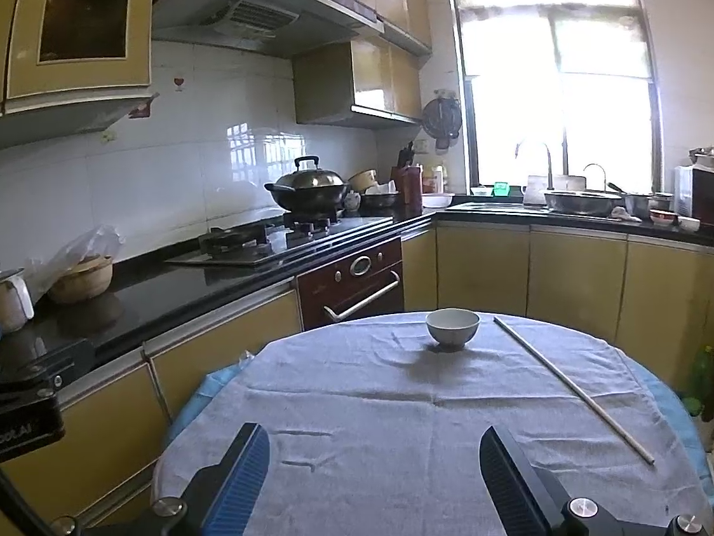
[request] how wide would u say the white bowl at (451, 325) is
[reply] 9.9 centimetres.
[request] What's the distance from my viewpoint to the white bowl at (451, 325)?
[reply] 82.2 centimetres.
